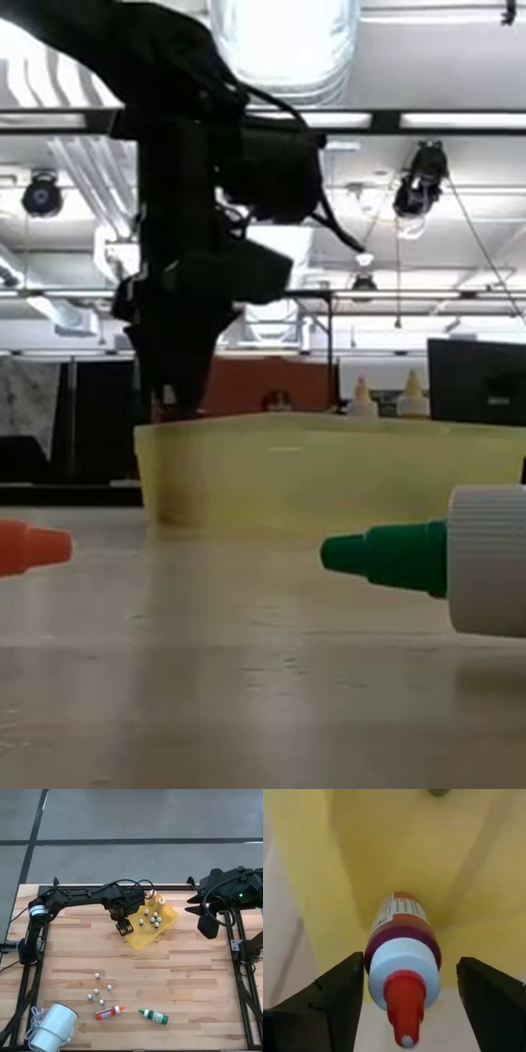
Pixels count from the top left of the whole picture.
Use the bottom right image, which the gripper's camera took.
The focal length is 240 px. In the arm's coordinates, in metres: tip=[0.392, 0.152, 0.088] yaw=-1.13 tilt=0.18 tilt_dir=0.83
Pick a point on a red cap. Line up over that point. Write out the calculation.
Red cap: pixel (406, 996)
Spot straight below the gripper: (414, 963)
Gap right in the picture ≈ -0.003 m
Gap up in the picture ≈ 0.004 m
Picture right, in the arm's axes = (cos(yaw), sin(yaw)) = (cos(-1.13), sin(-1.13)) = (0.427, -0.904)
Picture up, in the arm's axes = (-sin(yaw), cos(yaw)) = (0.904, 0.427)
Move = gap right × picture right + gap up × picture up = -0.003 × (0.427, -0.904) + 0.004 × (0.904, 0.427) = (0.002, 0.004) m
Target = tip + move = (0.392, 0.152) + (0.002, 0.004) = (0.394, 0.156) m
Length of the move = √(0.002² + 0.004²) = 0.004 m
Lined up already (within 0.02 m)? 0.004 < 0.02, so yes
